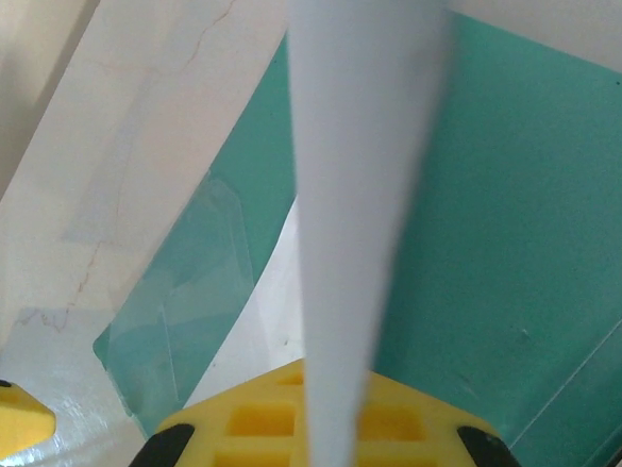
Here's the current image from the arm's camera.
<question>Can you tell how far the point at (133, 443) is from the camera in centimetres? A rough figure will do.</question>
<answer>28 cm.</answer>
<question>the depth at the point at (249, 306) in centimetres? A rough figure will do.</question>
<answer>25 cm.</answer>
<question>Tell me which of the point at (431, 294) and the point at (249, 378) is more distant from the lens.</question>
<answer>The point at (249, 378).</answer>
